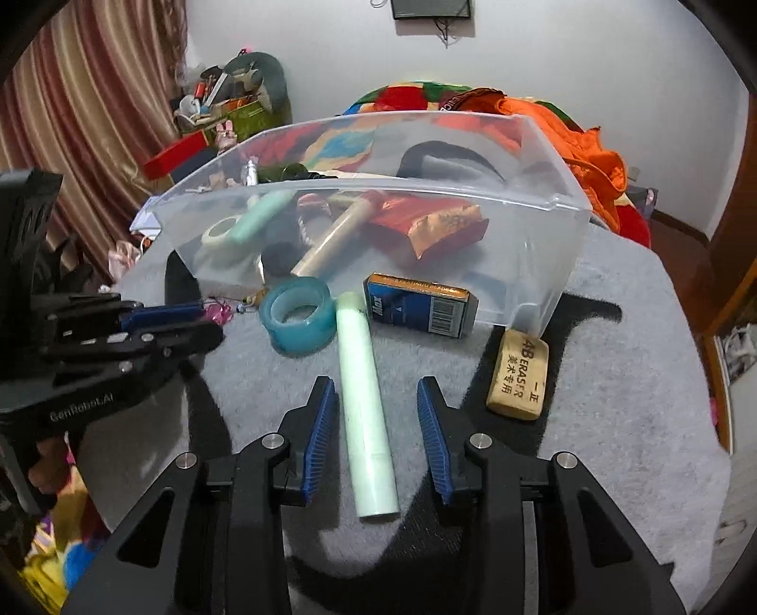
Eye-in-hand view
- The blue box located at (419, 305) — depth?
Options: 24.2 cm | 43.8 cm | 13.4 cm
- 13.4 cm
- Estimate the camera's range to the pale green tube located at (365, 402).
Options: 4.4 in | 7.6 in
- 4.4 in
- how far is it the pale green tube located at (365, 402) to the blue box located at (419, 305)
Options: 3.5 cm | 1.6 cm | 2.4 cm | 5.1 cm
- 5.1 cm
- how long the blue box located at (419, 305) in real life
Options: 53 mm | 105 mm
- 53 mm
